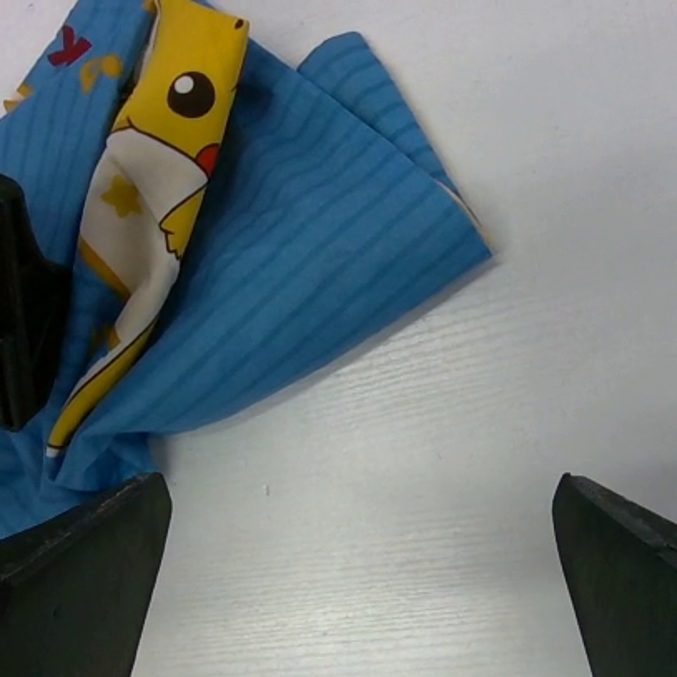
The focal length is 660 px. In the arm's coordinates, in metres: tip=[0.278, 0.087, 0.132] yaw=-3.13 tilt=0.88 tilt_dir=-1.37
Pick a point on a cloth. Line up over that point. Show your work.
Cloth: pixel (335, 223)
Going straight down, the gripper lands at: (432, 446)
Error right in the image ≈ -0.032 m
Error up in the image ≈ 0.087 m
Image right, in the arm's axes = (cos(yaw), sin(yaw)) = (cos(-3.13), sin(-3.13)) = (-1.000, -0.012)
Image up, in the arm's axes = (-sin(yaw), cos(yaw)) = (0.012, -1.000)
Move = error right × image right + error up × image up = -0.032 × (-1.000, -0.012) + 0.087 × (0.012, -1.000) = (0.033, -0.087) m
New position = tip + move = (0.278, 0.087) + (0.033, -0.087) = (0.311, 0.000) m
Length of the move = √(0.033² + (-0.087)²) = 0.093 m
Already lined up (within 0.02 m)? 0.093 ≥ 0.02, so no
